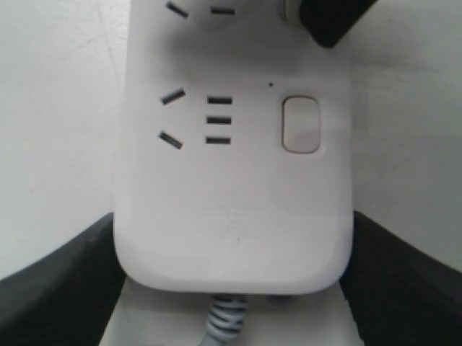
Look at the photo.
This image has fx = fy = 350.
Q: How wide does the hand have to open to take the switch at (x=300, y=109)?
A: Just about 0.012m.
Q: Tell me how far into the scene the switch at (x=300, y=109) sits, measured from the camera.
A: About 0.110m.
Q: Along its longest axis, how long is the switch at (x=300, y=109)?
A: It's 0.018m long.
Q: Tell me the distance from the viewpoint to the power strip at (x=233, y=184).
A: Around 0.104m.
